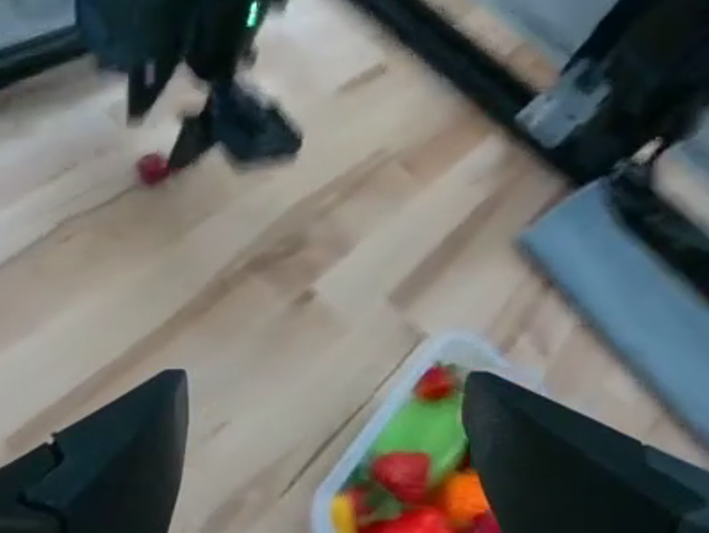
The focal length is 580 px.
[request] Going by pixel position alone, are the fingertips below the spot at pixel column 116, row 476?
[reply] no
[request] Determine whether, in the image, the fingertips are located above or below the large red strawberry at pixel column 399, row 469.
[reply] above
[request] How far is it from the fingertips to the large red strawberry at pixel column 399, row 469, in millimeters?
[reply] 225 millimeters
